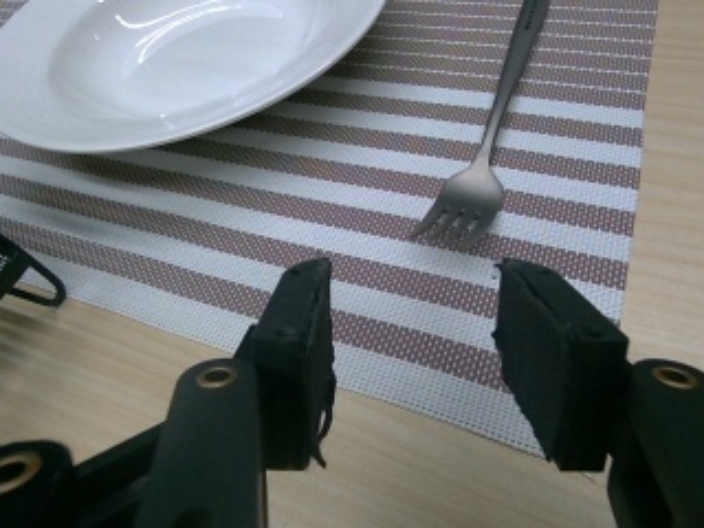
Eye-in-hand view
How far does the camera sit from the fork at (485, 166)? In cm, please.
19.0

How far does the camera sit from the surface at (133, 287)? In cm, please.
19.2

How far does the camera sit from the surface at (207, 364)? In cm, please.
7.2

How far does the camera sit from the surface at (610, 249)? In cm, please.
16.2

How far does the camera sit from the surface at (579, 49)? In cm, please.
22.4

